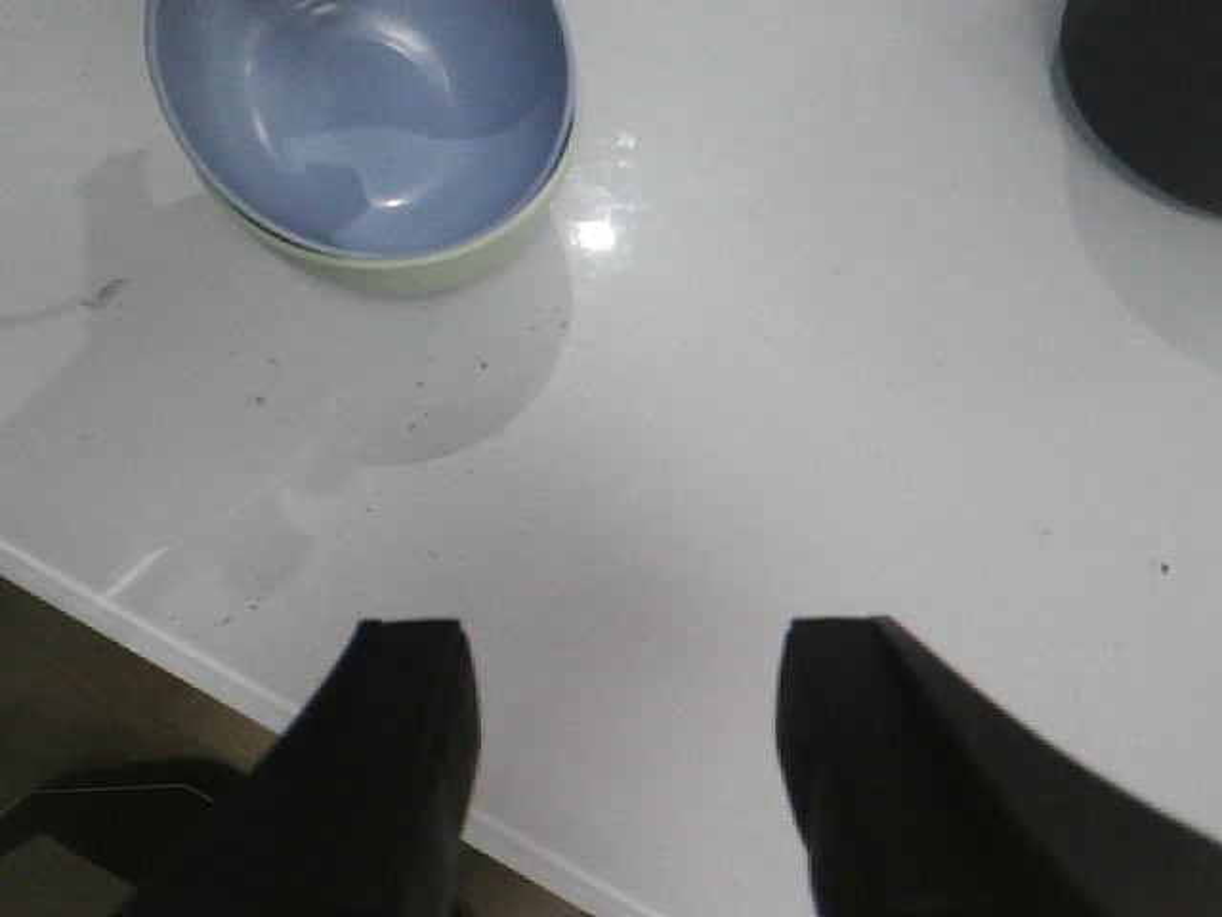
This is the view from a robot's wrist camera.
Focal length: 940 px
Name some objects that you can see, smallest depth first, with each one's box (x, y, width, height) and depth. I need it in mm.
1. green bowl: [200, 128, 377, 168], 313 mm
2. blue bowl: [145, 0, 430, 260], 363 mm
3. black round object: [1060, 0, 162, 214], 369 mm

